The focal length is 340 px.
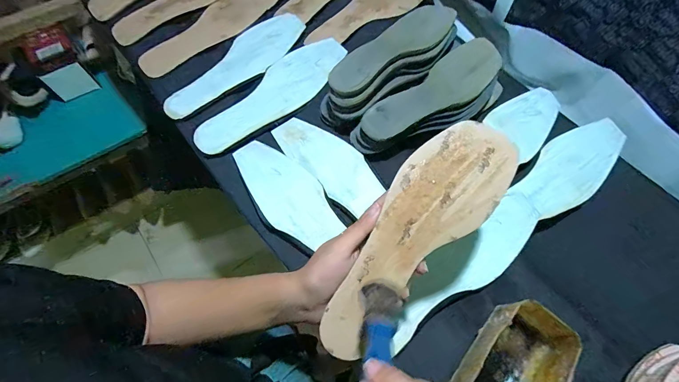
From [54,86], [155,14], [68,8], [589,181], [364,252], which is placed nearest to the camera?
[364,252]

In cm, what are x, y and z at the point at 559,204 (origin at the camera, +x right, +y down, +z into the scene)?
(29.5, 1.8, 45.3)

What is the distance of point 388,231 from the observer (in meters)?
0.296

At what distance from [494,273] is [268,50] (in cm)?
47.3

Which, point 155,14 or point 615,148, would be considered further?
point 155,14

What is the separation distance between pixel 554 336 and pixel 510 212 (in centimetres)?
15.2

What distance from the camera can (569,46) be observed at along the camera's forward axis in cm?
63.8

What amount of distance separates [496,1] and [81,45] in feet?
3.343

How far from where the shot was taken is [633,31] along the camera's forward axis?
551 mm

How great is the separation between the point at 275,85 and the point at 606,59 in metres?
0.584

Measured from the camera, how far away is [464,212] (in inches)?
11.64

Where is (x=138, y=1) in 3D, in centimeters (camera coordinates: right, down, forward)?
(-37.3, -35.2, 62.6)

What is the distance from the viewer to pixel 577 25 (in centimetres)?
60.7

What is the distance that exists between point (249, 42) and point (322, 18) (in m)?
0.142

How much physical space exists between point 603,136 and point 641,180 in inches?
3.21

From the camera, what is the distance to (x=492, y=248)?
0.419m

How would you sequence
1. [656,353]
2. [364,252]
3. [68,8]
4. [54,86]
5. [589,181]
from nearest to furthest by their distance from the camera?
1. [364,252]
2. [656,353]
3. [589,181]
4. [68,8]
5. [54,86]

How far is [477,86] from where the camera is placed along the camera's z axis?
0.495 m

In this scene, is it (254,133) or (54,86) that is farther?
(54,86)

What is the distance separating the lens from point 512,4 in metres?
0.651

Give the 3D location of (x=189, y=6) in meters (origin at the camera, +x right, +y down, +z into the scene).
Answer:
(-0.267, -0.330, 0.603)

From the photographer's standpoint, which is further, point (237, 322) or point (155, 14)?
point (155, 14)

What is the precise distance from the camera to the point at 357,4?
0.603 m
